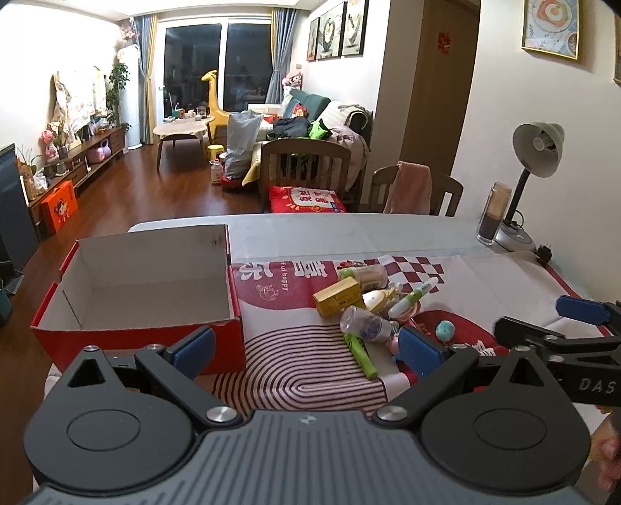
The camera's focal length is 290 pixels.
Operator: Depth check: is the yellow box in front of pixel (220,30) from the camera's point of view? Answer yes or no.
Robot: Yes
Operator: Is there an empty red cardboard box in view? Answer yes or no.
Robot: Yes
Operator: What depth would a depth sensor at the camera report for pixel (439,432) (inches)? Just the number.
Robot: 1.9
Operator: What's the distance from my viewpoint to pixel (200,485) (inches)? Just the number.
Robot: 1.4
Operator: At which pixel can you see a green stick, and how far away, in inches?
Robot: (360,356), 15.0 inches
